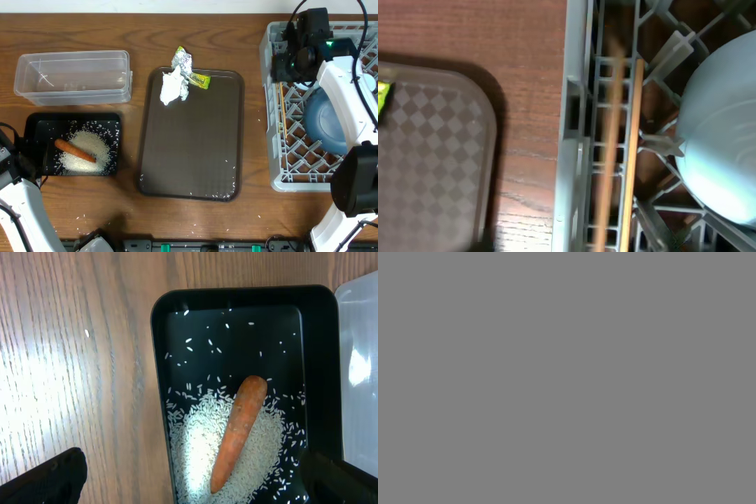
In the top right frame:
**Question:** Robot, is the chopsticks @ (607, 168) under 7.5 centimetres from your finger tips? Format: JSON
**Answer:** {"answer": false}

